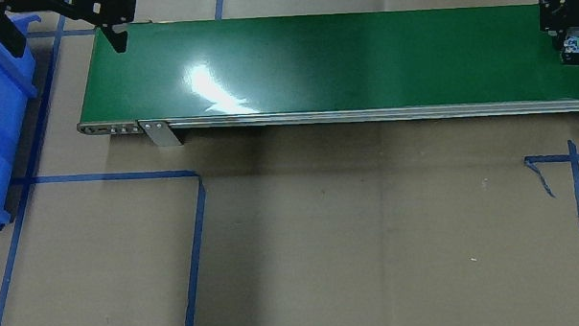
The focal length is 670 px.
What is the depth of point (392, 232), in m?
0.844
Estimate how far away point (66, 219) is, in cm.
87.5
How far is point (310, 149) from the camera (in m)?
0.904
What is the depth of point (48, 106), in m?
0.950
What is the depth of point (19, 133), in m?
0.925
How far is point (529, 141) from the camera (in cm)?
89.2
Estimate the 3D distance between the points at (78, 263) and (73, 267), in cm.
0.8
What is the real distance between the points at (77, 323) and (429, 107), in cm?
51.2
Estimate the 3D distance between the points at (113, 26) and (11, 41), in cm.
9.7
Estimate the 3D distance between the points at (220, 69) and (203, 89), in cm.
3.6
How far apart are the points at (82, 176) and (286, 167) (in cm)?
27.6
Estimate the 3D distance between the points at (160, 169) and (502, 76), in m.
0.469
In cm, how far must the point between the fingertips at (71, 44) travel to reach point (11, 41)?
4.7
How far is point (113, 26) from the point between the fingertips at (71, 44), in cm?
6.1
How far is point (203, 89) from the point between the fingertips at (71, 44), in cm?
27.7
